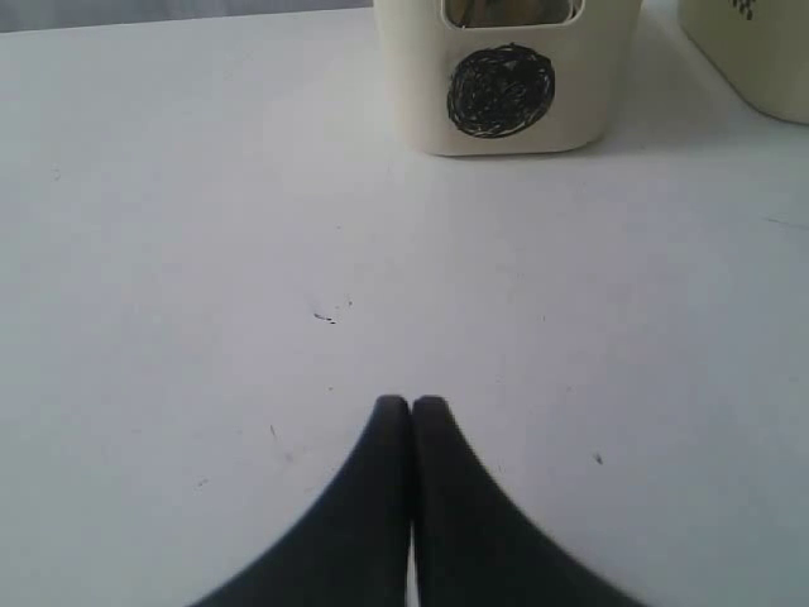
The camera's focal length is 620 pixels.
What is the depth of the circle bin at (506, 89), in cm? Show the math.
Real span ≈ 13.5 cm
Opposite edges: (388, 77), (618, 77)
Apparent span = 618 - 388 = 230 px
Depth = focal length · real span / apparent span = 620 · 13.5 / 230 = 36.4 cm
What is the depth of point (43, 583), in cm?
21.3
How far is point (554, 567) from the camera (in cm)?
6.6
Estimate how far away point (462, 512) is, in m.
0.08
